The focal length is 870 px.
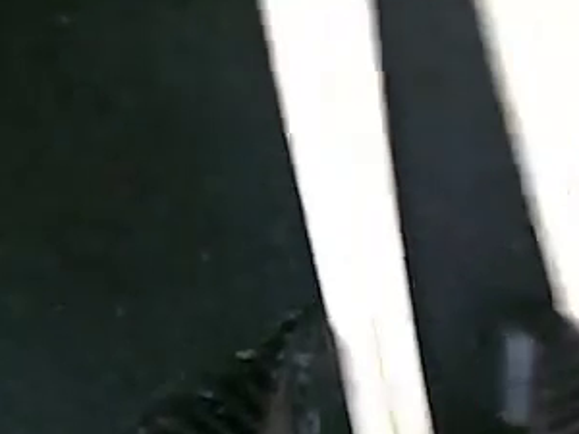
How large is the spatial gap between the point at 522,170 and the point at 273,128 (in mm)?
30

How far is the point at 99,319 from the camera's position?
0.397ft

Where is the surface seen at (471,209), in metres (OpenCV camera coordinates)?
(0.022, -0.001, 0.106)

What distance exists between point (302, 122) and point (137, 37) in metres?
0.021

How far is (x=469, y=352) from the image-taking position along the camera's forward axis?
0.377ft

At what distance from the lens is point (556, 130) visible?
0.320 feet

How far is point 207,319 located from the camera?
4.68 inches

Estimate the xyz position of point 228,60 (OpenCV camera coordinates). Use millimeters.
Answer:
(-7, -18, 101)

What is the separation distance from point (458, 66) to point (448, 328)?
35 millimetres

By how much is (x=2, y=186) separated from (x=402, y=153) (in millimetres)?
49

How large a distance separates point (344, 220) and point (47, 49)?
39mm

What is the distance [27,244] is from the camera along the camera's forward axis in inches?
4.60

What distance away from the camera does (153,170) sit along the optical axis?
0.109 metres

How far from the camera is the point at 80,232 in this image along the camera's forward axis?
0.377 feet

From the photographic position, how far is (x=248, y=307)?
0.117 metres

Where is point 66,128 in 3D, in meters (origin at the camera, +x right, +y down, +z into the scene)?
(-0.026, -0.011, 0.108)

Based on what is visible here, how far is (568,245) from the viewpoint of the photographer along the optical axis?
0.104 metres

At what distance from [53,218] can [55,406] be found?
30 mm
